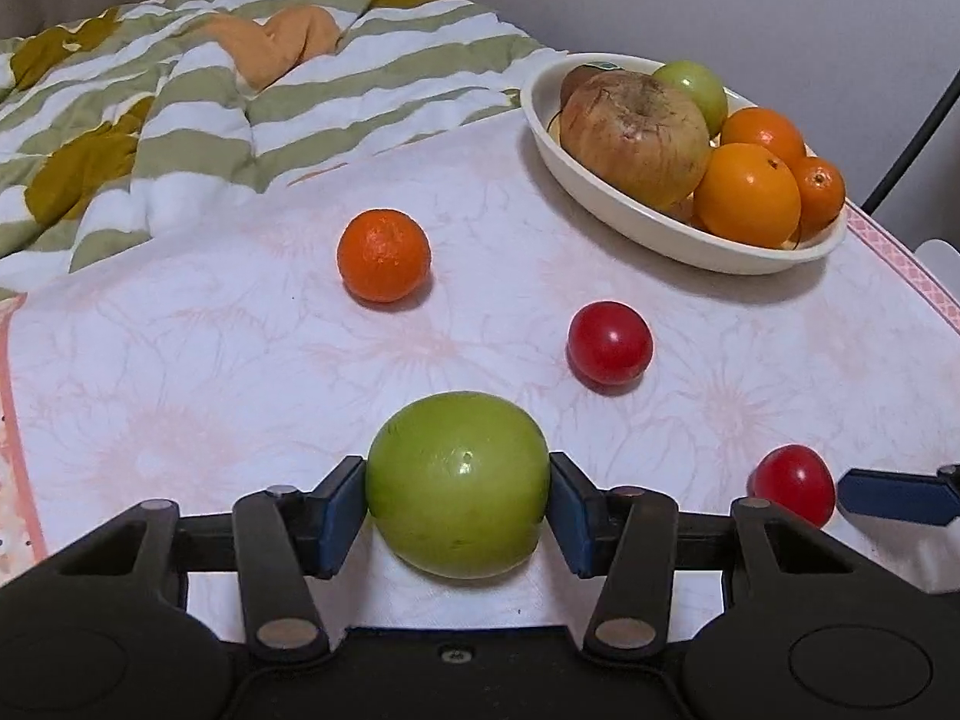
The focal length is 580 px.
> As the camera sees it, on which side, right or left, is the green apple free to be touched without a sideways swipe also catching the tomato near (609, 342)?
left
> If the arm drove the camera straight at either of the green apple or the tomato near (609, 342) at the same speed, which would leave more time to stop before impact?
the tomato
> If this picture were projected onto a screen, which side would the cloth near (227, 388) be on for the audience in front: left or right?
left
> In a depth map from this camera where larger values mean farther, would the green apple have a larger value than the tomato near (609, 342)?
no
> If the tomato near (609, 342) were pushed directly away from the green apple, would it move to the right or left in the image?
right
